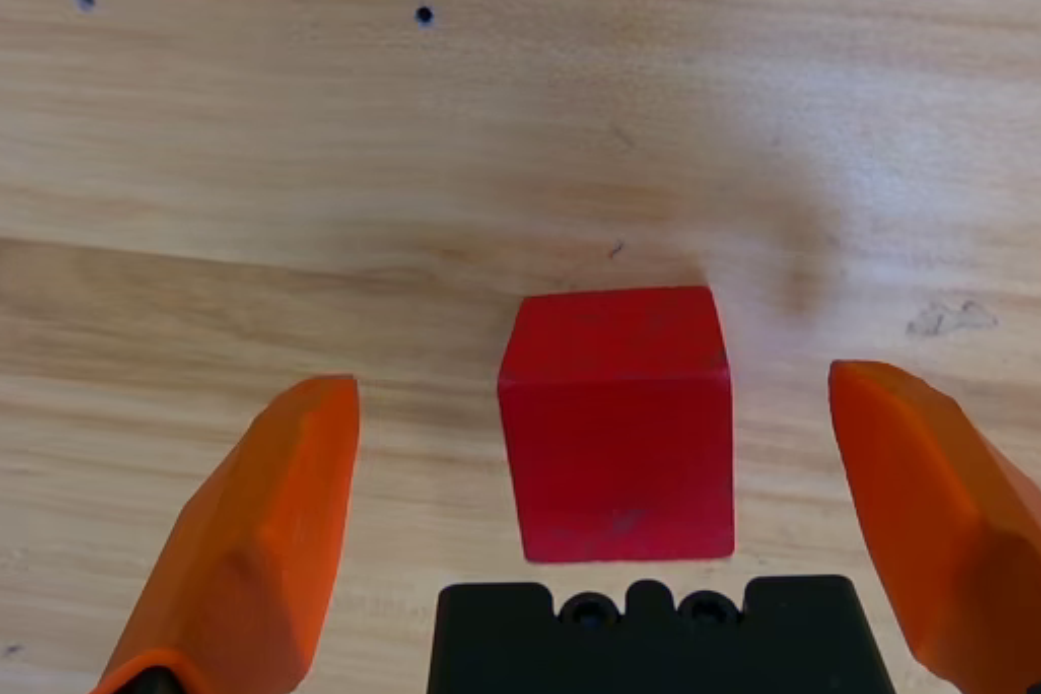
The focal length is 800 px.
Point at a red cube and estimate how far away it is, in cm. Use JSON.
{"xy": [617, 423], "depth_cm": 13.3}
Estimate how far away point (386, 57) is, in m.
0.153
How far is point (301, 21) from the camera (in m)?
0.152
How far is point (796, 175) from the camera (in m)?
0.156
